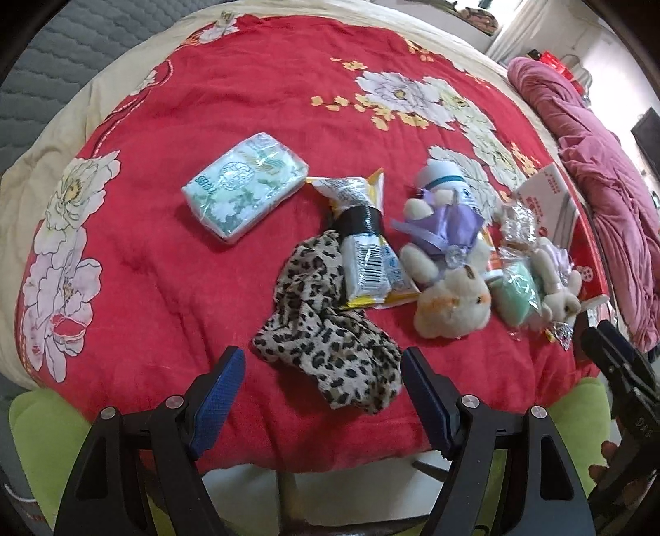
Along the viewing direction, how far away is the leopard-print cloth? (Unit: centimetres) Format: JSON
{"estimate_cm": 12.4}
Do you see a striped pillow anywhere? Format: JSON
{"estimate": false}
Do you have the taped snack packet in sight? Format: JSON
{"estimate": true}
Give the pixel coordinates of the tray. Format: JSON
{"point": null}
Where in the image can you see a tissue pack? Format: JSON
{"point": [245, 189]}
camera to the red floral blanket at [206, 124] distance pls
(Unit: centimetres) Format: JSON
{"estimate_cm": 18.9}
